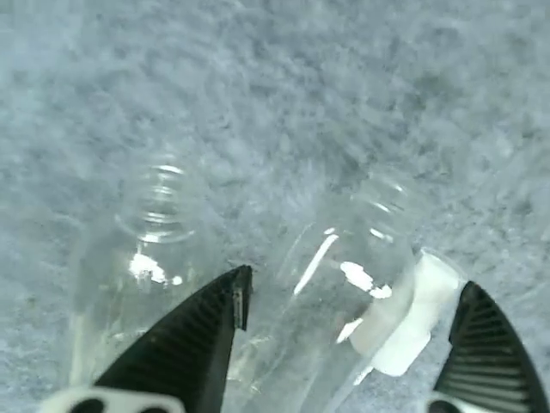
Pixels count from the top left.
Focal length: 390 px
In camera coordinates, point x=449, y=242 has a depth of 5.1 inches.
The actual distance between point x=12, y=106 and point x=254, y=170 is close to 2.9 inches.
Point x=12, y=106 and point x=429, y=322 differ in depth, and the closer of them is point x=12, y=106.
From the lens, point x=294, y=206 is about 4.9 inches away.
